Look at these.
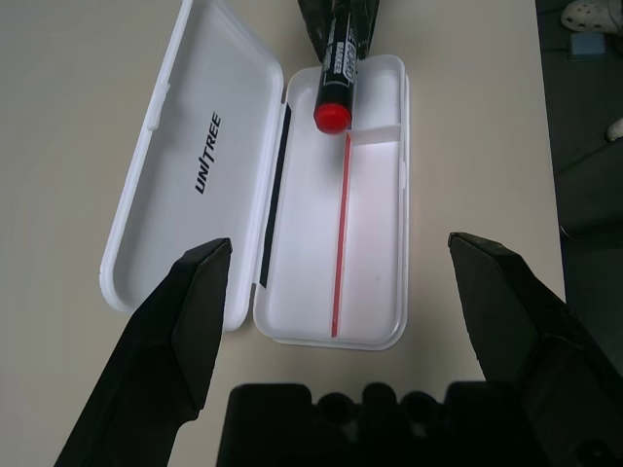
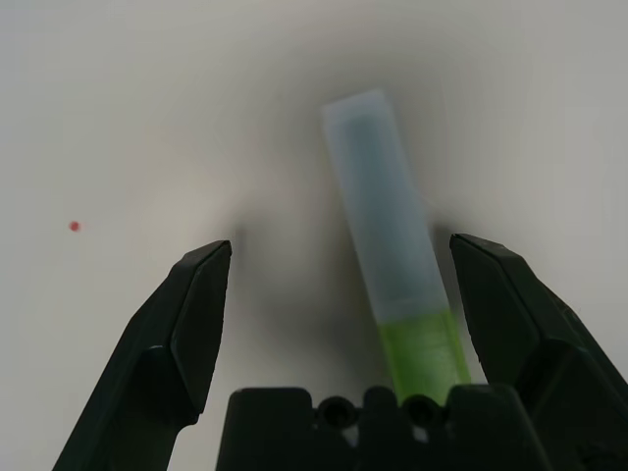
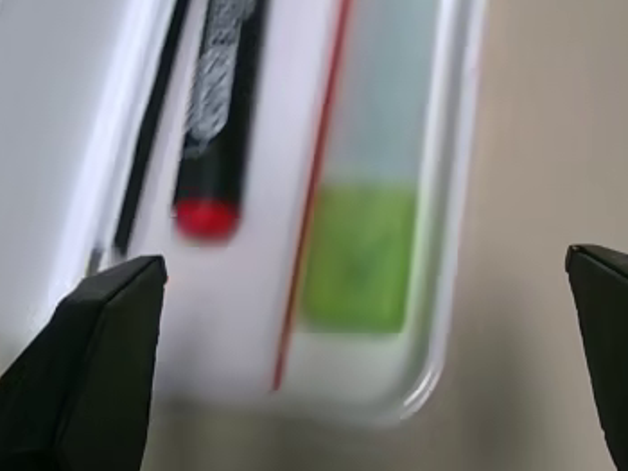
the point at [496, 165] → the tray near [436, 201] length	2 centimetres
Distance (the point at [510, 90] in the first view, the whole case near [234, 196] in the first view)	19 centimetres
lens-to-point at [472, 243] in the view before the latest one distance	11 centimetres
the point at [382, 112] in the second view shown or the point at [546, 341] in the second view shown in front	the point at [546, 341] in the second view shown
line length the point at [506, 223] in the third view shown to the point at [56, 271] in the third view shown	11 centimetres
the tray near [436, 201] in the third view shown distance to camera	18 centimetres
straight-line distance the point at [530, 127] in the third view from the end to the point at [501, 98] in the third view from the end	3 centimetres
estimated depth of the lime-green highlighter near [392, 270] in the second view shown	13 centimetres
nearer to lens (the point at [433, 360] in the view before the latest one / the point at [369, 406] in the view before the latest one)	the point at [369, 406] in the view before the latest one
